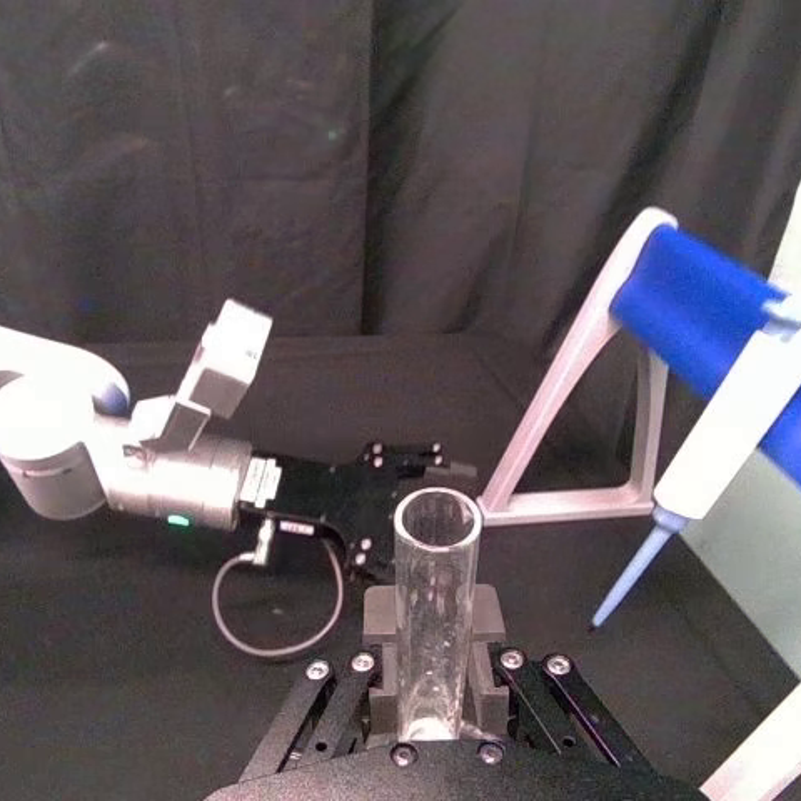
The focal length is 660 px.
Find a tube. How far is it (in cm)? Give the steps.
Pixel: (436, 521)
Edge pixels: (396, 614), (471, 614)
Size in pixels = 471 − 396 = 75 px
Real size ≈ 1.6 cm
Depth = focal length × real size ÷ size in pixels = 660 × 1.6 ÷ 75 = 14.1 cm
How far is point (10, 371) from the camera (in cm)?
40.6
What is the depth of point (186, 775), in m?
0.376
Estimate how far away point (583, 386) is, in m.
0.912
